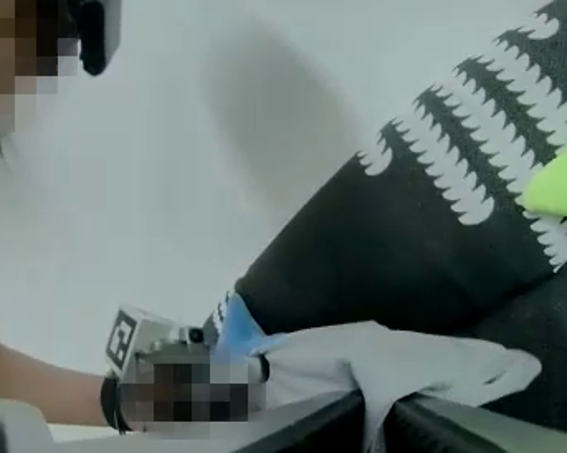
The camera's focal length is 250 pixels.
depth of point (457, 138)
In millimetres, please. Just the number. 229
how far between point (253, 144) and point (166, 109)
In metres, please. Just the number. 0.274
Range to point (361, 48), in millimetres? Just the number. 322
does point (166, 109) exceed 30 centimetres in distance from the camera yes
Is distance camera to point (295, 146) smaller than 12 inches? no
